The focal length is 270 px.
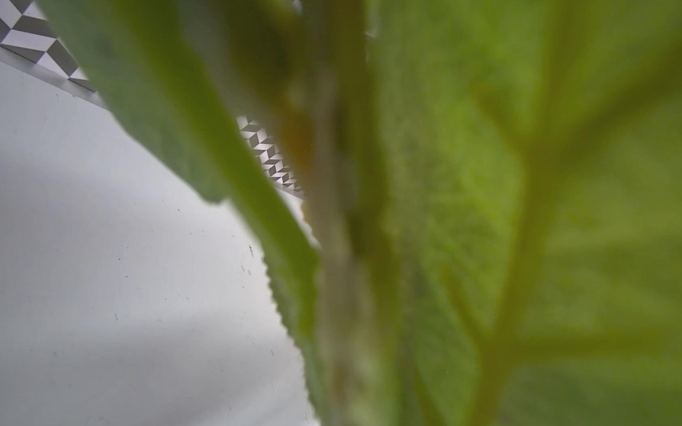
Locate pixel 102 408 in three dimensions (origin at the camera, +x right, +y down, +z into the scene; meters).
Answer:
(-0.199, 0.152, 0.220)

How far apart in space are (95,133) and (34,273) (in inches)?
7.19

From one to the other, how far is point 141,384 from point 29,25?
346mm

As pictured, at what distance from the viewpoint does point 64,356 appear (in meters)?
0.214

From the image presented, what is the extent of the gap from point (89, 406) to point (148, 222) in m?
0.187

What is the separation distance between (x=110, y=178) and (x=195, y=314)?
0.185 meters

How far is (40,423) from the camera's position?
18.8cm

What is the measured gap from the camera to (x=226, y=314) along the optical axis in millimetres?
379

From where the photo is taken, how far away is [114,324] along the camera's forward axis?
0.255m

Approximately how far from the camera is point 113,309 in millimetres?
260

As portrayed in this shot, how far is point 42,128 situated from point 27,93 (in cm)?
4.1

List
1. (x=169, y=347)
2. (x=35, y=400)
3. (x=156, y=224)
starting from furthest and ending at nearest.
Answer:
(x=156, y=224) > (x=169, y=347) > (x=35, y=400)

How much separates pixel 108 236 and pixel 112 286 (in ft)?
0.173

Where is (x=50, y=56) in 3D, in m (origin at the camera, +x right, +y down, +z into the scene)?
(-0.317, -0.159, 0.288)

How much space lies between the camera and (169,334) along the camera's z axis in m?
0.298

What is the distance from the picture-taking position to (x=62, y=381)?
207mm

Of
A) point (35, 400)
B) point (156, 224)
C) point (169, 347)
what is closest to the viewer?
point (35, 400)

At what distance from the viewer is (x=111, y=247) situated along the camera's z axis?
11.23 inches

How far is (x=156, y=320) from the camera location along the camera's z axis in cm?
29.1

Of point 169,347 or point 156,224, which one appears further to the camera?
point 156,224

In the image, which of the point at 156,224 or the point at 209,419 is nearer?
the point at 209,419

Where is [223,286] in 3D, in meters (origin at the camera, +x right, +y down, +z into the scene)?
(-0.175, 0.103, 0.398)

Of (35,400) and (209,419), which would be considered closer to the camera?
(35,400)
